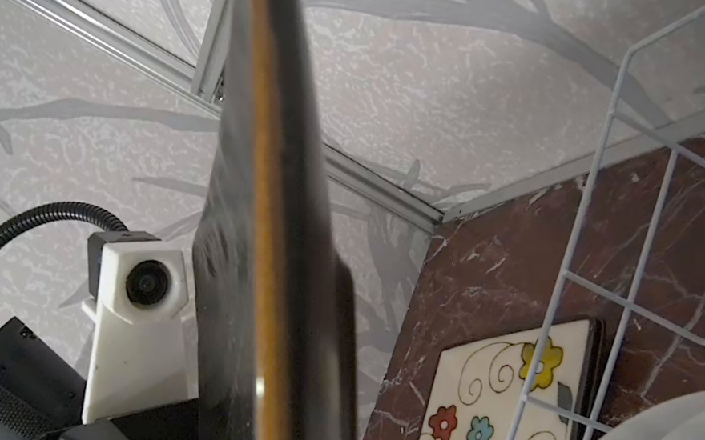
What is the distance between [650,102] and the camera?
534 mm

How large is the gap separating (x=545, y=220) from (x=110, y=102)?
0.578 meters

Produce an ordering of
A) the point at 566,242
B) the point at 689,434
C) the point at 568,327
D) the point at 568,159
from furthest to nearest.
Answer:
the point at 568,159 > the point at 566,242 > the point at 568,327 > the point at 689,434

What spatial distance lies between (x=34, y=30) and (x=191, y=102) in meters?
0.212

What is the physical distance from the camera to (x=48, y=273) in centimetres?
68.2

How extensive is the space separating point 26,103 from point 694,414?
78.2 centimetres

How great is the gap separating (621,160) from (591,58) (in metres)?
0.104

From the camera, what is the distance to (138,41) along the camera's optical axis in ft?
2.478

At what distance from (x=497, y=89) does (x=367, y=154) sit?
0.836 ft

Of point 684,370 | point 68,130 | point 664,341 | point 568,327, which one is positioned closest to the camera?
point 684,370

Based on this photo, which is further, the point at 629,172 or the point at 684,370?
the point at 629,172

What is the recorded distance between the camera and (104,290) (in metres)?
0.224

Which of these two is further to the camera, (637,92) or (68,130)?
(68,130)

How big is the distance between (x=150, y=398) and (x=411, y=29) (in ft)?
1.463

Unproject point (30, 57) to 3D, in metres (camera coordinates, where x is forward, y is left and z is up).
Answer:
(0.724, 0.425, 0.196)

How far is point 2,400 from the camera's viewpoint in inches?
10.07

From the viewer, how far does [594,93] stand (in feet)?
1.822

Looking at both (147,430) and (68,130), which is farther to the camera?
(68,130)

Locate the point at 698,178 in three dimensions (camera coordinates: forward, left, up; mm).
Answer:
(460, -270, 26)

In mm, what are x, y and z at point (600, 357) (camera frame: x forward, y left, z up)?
(430, -193, -104)

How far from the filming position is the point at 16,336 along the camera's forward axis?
0.275 metres

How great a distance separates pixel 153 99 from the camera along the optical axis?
30.53 inches

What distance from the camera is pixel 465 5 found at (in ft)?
1.721
